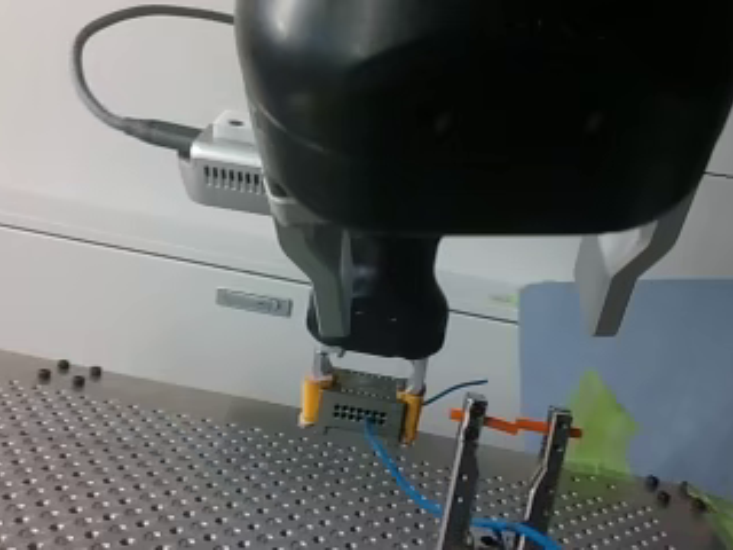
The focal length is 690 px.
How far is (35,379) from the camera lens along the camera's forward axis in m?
0.600

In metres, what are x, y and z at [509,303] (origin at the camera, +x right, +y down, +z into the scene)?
(0.227, 0.045, 1.089)

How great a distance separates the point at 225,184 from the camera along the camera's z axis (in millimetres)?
238

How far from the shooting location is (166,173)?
114.8 centimetres

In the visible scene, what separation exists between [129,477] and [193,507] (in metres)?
0.056

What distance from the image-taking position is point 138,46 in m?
1.112

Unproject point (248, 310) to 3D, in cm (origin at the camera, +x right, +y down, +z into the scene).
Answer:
(-18.3, 5.6, 109.8)

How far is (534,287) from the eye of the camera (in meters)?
1.066

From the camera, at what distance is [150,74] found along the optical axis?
111.8 cm

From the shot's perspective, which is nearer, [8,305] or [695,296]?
[695,296]

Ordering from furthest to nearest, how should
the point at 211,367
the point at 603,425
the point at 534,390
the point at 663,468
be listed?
the point at 211,367 → the point at 534,390 → the point at 663,468 → the point at 603,425

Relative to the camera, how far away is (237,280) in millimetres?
1093

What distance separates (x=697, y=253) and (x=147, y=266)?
35.73 inches

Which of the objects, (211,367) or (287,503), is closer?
(287,503)

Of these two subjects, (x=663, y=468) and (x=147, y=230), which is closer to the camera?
(x=663, y=468)

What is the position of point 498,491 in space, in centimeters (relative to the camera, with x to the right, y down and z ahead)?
(10.2, 16.8, 52.9)

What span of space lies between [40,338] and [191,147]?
1.013m

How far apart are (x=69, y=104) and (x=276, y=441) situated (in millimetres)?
812

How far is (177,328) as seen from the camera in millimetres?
1112

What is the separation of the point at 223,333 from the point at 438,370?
13.47 inches

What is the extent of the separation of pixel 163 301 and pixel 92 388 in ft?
1.691

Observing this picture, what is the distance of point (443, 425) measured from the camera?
1.037 m

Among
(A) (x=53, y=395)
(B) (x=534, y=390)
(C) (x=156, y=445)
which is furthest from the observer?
(B) (x=534, y=390)
